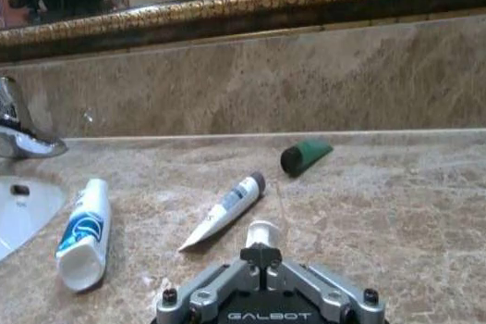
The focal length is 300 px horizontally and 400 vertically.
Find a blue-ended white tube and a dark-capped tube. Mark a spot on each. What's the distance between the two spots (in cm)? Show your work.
Blue-ended white tube: at (84, 233), depth ≈ 25.6 cm
Dark-capped tube: at (222, 208), depth ≈ 30.3 cm
Offset across the image ≈ 11.4 cm
Depth offset = 30.3 − 25.6 = 4.7 cm
Distance = √(offset across the image² + depth offset²) = √(11.4² + 4.7²) = 12.3 cm
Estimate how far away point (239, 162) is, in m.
0.44
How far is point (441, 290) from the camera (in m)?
0.22
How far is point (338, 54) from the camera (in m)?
0.46
